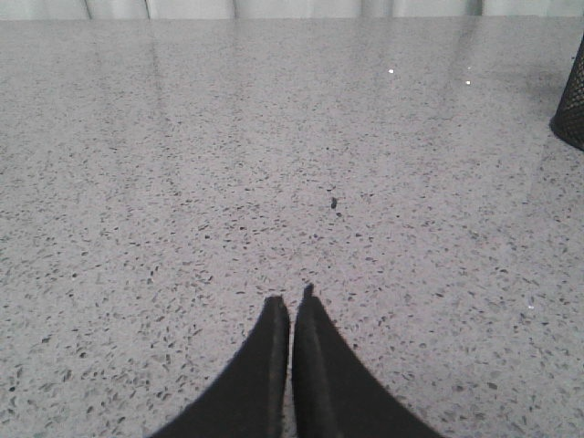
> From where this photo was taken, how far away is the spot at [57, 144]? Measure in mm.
288 mm
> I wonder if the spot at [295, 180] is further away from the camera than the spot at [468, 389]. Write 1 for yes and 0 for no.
1
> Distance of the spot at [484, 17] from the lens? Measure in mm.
558 mm
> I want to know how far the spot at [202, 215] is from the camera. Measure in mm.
224 mm
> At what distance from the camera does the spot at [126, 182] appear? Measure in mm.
250 mm
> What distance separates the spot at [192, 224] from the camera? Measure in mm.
218 mm
